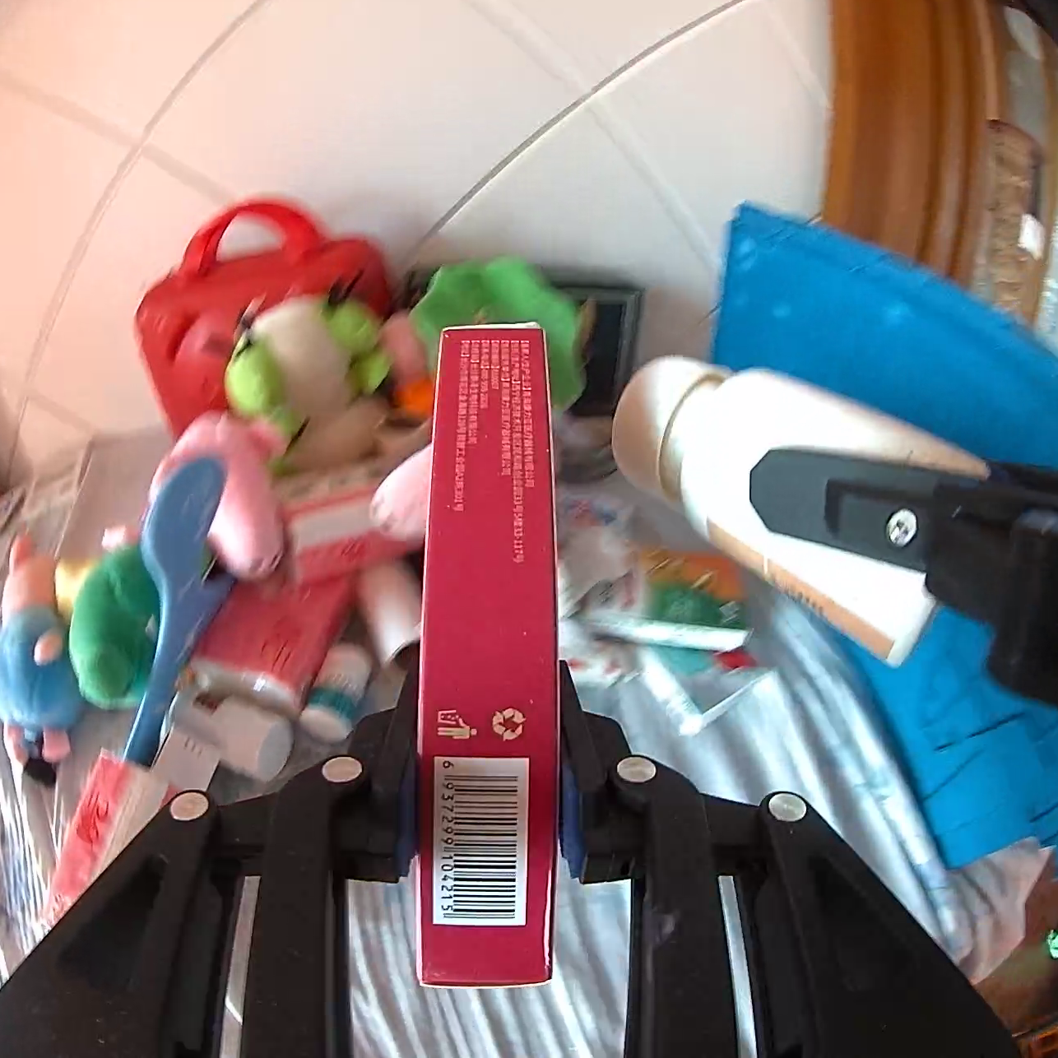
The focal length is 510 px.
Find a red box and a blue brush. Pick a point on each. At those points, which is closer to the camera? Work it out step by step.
Red box: pixel (487, 721), depth ~ 8.3 cm
Blue brush: pixel (177, 525), depth ~ 21.9 cm
Compare the depths: 8.3 < 21.9
Closer to the camera: red box
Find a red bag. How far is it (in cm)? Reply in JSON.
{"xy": [186, 320], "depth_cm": 43.1}
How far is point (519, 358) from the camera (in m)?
0.110
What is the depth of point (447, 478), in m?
0.100
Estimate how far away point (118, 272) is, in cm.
48.9
